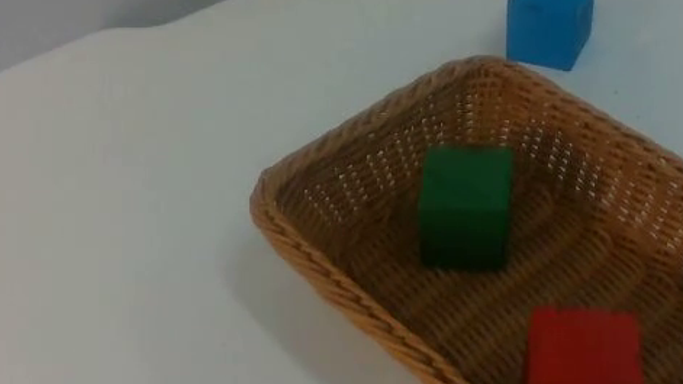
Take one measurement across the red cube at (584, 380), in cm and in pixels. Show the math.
Actual size ≈ 5.2 cm
Opposite edges: (526, 379), (643, 382)
Apparent size = √((643 - 526)² + (382 - 379)²) = 117 px
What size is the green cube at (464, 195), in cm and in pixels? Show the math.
Actual size ≈ 6.8 cm
Opposite edges: (459, 268), (468, 148)
Apparent size = √((468 - 459)² + (268 - 148)²) = 120 px
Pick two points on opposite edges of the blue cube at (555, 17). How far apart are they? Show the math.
Actual size ≈ 6.2 cm
Opposite edges: (508, 10), (591, 23)
Apparent size = √((591 - 508)² + (23 - 10)²) = 84 px
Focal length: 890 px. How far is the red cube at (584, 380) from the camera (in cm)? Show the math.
Distance = focal length · actual size / apparent size = 890 · 5.2 / 117 = 39.6 cm
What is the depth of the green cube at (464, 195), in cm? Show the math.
Distance = focal length · actual size / apparent size = 890 · 6.8 / 120 = 50.4 cm
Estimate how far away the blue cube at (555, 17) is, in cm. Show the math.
Distance = focal length · actual size / apparent size = 890 · 6.2 / 84 = 65.7 cm
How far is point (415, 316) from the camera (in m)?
0.492
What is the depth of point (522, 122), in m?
0.545
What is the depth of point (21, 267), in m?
0.551
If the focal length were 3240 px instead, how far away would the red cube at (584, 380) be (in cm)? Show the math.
Distance = focal length · actual size / apparent size = 3240 · 5.2 / 117 = 144.0 cm
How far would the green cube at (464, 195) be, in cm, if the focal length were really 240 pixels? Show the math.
Distance = focal length · actual size / apparent size = 240 · 6.8 / 120 = 13.6 cm
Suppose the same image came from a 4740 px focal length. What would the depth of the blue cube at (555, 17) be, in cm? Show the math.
Distance = focal length · actual size / apparent size = 4740 · 6.2 / 84 = 349.9 cm
